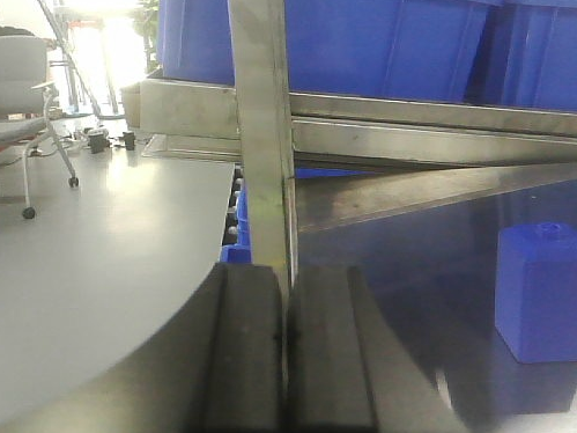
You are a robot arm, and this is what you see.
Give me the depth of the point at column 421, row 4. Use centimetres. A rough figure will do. Roughly 77 centimetres from the viewpoint.
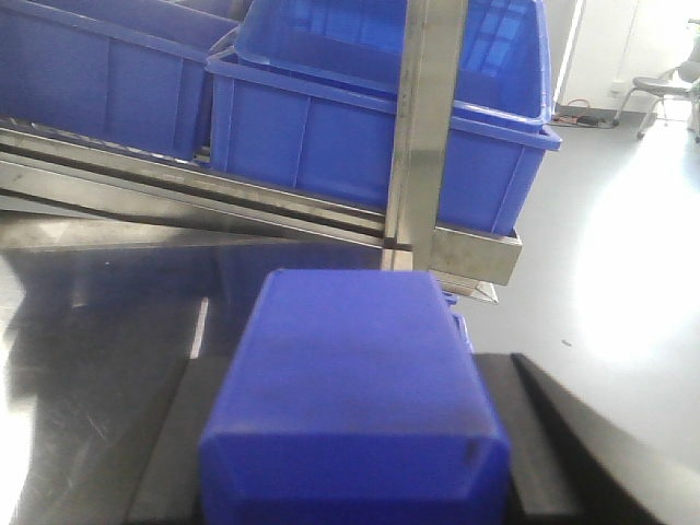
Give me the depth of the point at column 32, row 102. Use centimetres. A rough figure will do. Roughly 78 centimetres from the viewpoint.
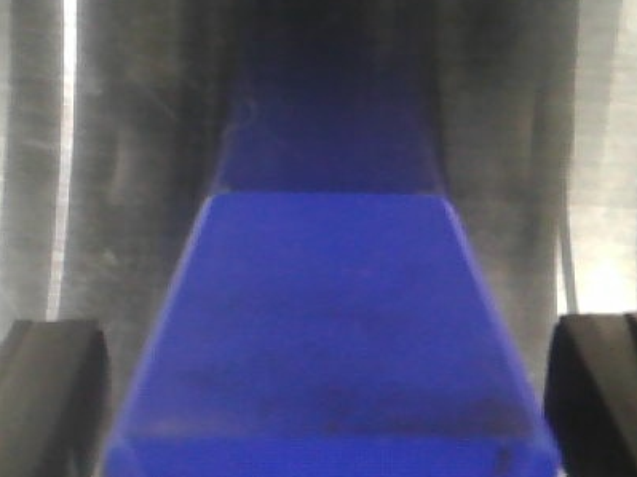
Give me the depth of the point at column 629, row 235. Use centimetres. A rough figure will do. Roughly 14 centimetres from the viewpoint.
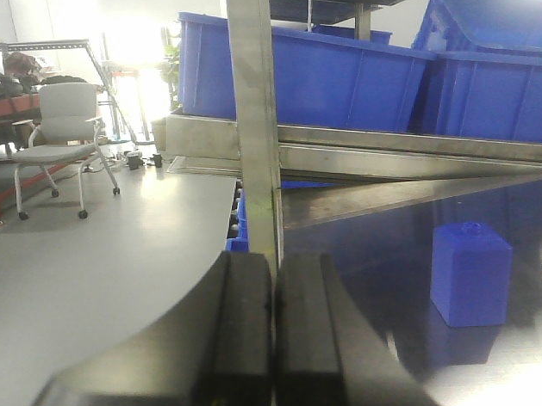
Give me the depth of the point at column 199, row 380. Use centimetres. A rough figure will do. Roughly 6 centimetres from the viewpoint.
